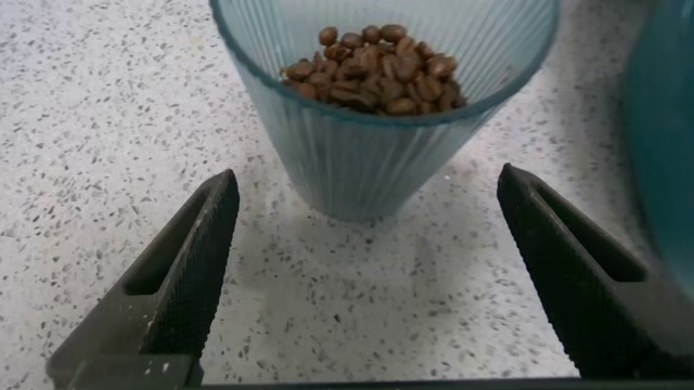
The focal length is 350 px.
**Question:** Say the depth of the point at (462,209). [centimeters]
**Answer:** 17.8 centimeters

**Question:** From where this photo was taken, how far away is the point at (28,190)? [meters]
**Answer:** 0.173 meters

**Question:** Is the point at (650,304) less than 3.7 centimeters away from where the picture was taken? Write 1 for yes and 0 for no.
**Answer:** 0

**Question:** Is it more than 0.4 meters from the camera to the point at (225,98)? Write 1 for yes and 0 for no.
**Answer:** 0

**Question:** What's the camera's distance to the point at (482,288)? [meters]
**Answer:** 0.165 meters

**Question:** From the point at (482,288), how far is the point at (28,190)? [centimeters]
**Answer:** 22.7 centimeters

